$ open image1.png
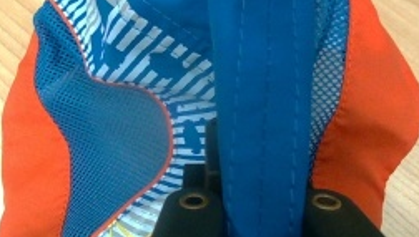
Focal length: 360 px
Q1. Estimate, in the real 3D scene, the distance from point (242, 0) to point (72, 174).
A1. 110 millimeters

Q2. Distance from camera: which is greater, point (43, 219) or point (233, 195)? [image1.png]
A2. Point (43, 219)

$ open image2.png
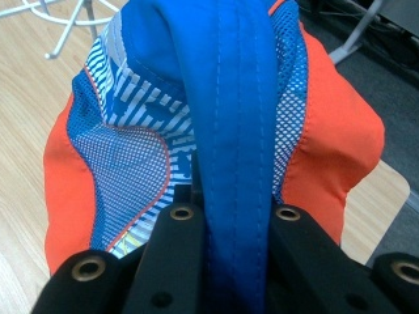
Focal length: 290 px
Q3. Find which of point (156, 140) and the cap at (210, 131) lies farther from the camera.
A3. Point (156, 140)

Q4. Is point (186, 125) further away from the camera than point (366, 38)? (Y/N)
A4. N

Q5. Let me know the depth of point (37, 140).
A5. 379 millimeters

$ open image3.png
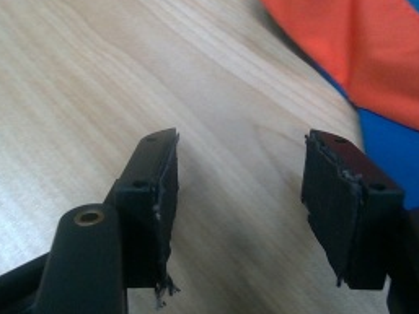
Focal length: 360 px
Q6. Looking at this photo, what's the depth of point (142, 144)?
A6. 92 millimeters

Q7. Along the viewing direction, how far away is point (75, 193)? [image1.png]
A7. 151 millimeters

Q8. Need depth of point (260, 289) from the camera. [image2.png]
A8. 72 millimeters

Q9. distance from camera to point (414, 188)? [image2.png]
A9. 1228 millimeters

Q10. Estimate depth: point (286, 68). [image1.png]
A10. 79 millimeters

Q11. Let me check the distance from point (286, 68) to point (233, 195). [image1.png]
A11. 29 millimeters

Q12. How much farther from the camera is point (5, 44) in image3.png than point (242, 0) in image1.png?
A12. 54 millimeters

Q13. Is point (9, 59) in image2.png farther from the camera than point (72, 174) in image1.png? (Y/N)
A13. Y

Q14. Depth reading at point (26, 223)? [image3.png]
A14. 108 millimeters

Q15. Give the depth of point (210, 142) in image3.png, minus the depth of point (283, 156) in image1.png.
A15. 44 millimeters

